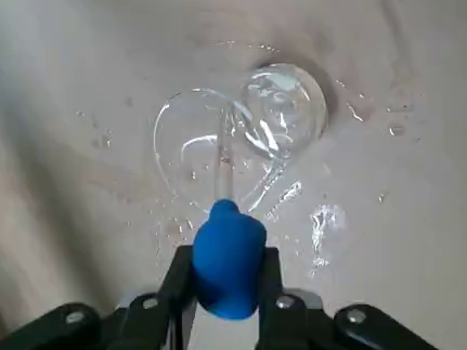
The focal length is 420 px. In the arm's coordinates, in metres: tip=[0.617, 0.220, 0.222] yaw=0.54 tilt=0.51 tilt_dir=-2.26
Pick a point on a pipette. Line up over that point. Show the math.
Pipette: pixel (228, 247)
Going straight down, the gripper lands at: (369, 119)
Offset right in the picture ≈ 0.008 m (measured parallel to the ground, though from here the point appears left of the landing spot)
Offset up in the picture ≈ 0.019 m (measured parallel to the ground, though from here the point appears below the landing spot)
Picture right, in the arm's axes = (cos(yaw), sin(yaw)) = (cos(0.54), sin(0.54)) = (0.858, 0.514)
Picture up, in the arm's axes = (-sin(yaw), cos(yaw)) = (-0.514, 0.858)
Move = offset right × picture right + offset up × picture up = 0.008 × (0.858, 0.514) + 0.019 × (-0.514, 0.858) = (-0.003, 0.020) m
Target = tip + move = (0.617, 0.220) + (-0.003, 0.020) = (0.614, 0.240) m
Distance to move = √((-0.003)² + 0.020²) = 0.02022 m
Lined up to begin with (within 0.02 m)? 0.02022 ≥ 0.02, so no
